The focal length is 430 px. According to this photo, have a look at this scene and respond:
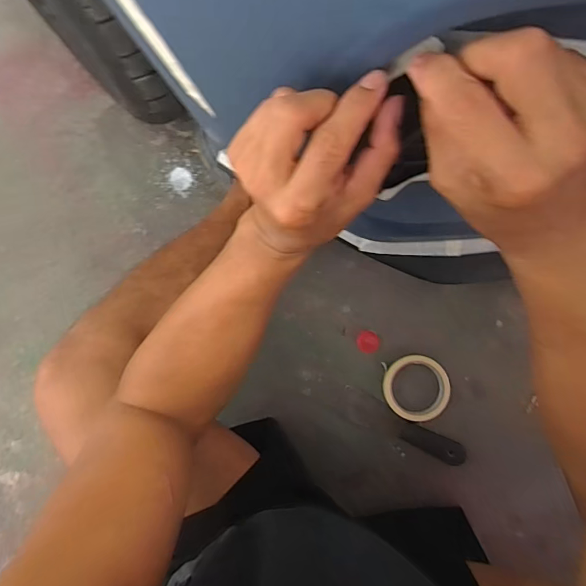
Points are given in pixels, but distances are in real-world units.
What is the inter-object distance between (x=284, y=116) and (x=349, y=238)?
30.7 cm

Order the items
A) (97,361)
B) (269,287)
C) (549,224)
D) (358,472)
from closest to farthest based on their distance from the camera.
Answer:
(549,224), (269,287), (97,361), (358,472)

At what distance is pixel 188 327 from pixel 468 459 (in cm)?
52.9

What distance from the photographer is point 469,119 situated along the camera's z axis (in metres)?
0.192

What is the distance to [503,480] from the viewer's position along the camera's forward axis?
64.6 cm

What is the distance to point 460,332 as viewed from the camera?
679mm

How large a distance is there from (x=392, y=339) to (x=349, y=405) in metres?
0.128

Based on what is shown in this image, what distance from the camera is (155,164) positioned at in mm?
767

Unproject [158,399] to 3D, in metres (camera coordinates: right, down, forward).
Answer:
(-0.105, 0.083, 0.333)

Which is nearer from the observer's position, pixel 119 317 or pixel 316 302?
pixel 119 317

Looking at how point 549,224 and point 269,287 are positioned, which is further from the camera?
point 269,287

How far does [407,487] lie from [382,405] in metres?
0.129

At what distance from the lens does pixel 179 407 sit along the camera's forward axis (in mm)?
339

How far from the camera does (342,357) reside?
27.13 inches

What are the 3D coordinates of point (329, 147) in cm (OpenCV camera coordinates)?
(1.9, -7.6, 22.3)

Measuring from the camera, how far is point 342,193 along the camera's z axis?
0.263 m

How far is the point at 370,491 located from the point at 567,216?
552 millimetres

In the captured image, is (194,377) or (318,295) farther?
(318,295)

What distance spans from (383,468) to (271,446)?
0.611 feet

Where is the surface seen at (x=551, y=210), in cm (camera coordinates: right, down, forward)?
(12.9, -4.1, 21.3)

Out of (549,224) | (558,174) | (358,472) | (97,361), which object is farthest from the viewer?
(358,472)

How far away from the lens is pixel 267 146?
0.233 m

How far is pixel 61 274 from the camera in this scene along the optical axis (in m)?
0.747
